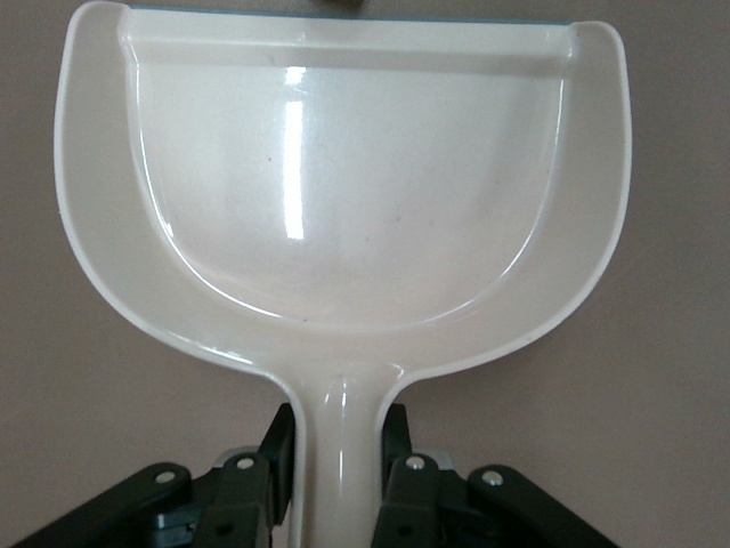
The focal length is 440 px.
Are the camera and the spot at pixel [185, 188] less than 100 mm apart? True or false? false
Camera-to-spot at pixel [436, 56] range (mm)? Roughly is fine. roughly 205 mm
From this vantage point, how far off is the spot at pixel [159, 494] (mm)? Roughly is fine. roughly 103 mm
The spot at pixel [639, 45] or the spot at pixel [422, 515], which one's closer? the spot at pixel [422, 515]
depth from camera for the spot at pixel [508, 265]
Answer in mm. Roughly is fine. roughly 207 mm
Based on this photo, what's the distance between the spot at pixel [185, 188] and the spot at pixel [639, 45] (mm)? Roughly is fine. roughly 232 mm
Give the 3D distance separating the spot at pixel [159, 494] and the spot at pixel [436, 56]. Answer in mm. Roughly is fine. roughly 202 mm
